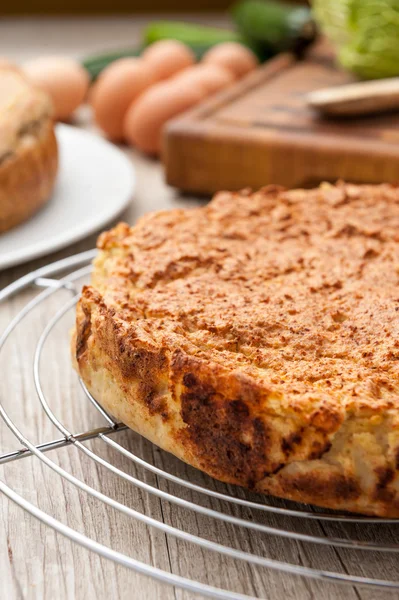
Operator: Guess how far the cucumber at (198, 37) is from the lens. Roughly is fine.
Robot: 101 cm.
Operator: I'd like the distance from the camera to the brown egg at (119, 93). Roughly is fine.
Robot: 86 cm.
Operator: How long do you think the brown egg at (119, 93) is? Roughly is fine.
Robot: 6 cm.
